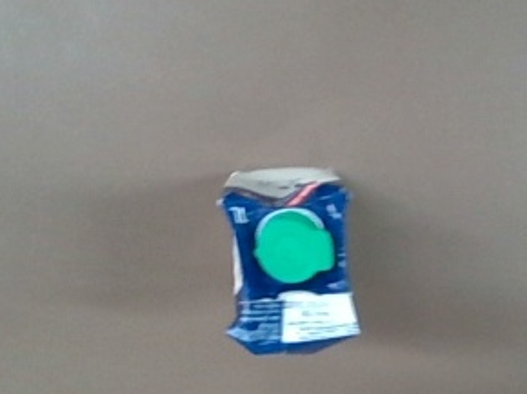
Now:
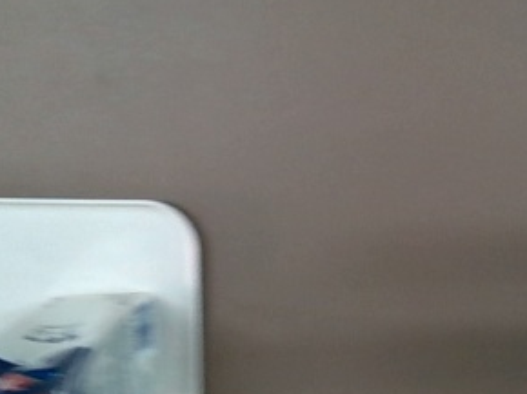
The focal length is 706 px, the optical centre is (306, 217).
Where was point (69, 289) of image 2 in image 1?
out of view
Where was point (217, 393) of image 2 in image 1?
out of view
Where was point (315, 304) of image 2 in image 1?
out of view
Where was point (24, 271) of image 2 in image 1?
out of view
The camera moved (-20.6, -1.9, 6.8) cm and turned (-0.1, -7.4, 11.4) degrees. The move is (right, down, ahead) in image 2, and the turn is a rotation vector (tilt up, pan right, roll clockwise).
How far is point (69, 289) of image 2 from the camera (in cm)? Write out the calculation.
In image 1: out of view, so can't triangulate
Depth ≈ 48.5 cm
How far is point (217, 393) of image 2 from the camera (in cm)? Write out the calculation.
In image 1: out of view, so can't triangulate
Depth ≈ 49.1 cm
